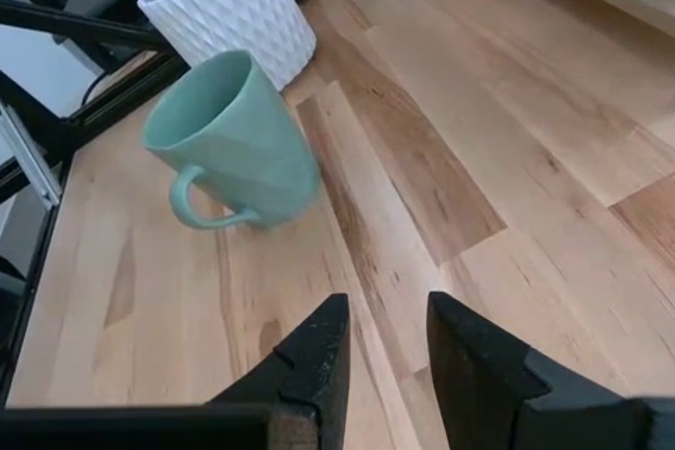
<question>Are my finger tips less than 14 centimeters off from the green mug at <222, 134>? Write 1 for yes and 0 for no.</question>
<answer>0</answer>
